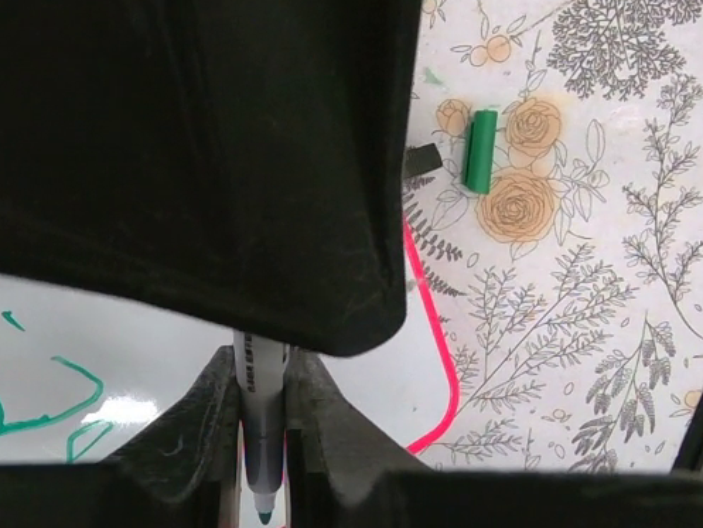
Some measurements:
### Quick one: depth of the point at [333, 248] (centimeters)? A rough figure will do.
around 9 cm

### Of the two, the point at [580, 401] and the point at [398, 271], which is closest to the camera?
the point at [398, 271]

### Tell me the distance from the viewpoint to the point at [695, 370]. (Unit: centimeters) A rough figure will do.
around 34 cm

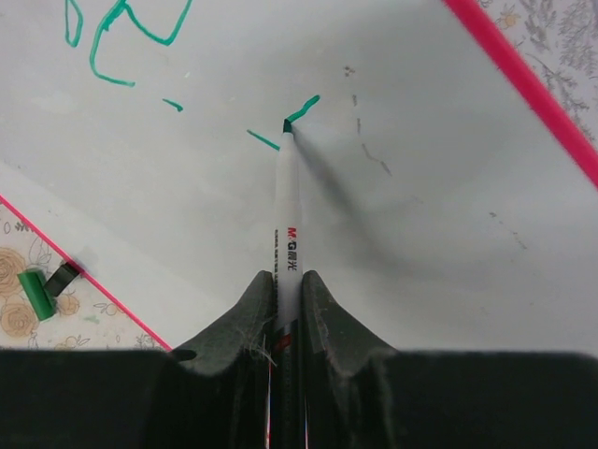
### Quick one: depth of the point at [419, 229] (centimeters)? A rough figure will do.
around 16 cm

### Of the two, the point at [473, 258] and the point at [41, 109], which is closest to the camera?
the point at [473, 258]

### Tell me the distance from the viewpoint to the point at [191, 240]. (Unit: centimeters) A rough figure will do.
around 23 cm

